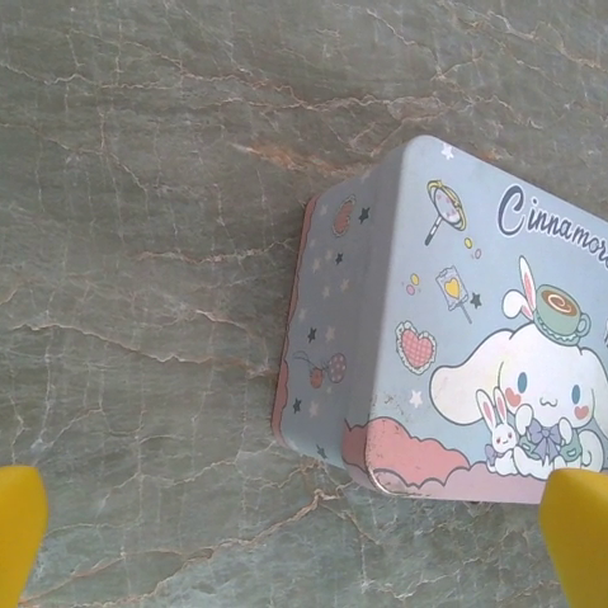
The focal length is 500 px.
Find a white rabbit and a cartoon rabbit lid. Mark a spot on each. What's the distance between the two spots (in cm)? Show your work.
White rabbit: at (504, 437), depth ≈ 18.9 cm
Cartoon rabbit lid: at (499, 352), depth ≈ 19.1 cm
Offset across the image ≈ 3.2 cm
Depth offset = 19.1 - 18.9 = 0.2 cm
Total distance = sqrt(offset across the image^2 + depth offset^2) = sqrt(3.2^2 + 0.2^2) = 3.2 cm
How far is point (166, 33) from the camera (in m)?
0.22
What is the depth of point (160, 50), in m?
0.22
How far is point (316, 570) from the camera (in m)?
0.23
